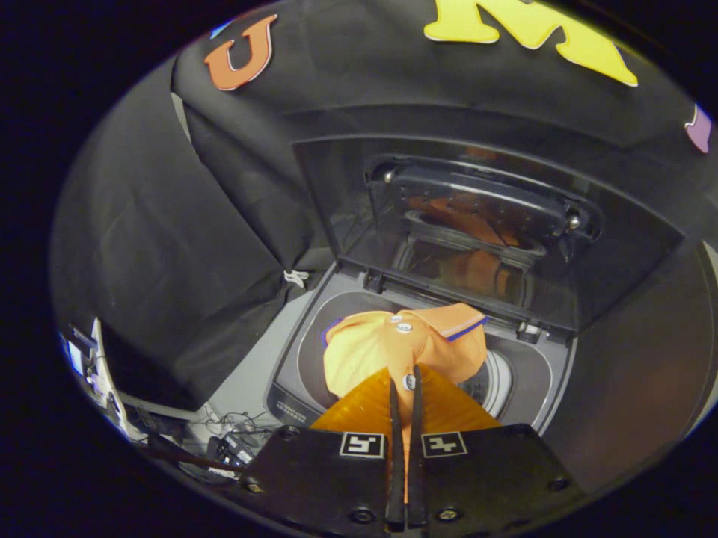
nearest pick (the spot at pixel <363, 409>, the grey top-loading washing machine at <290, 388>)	the spot at pixel <363, 409>
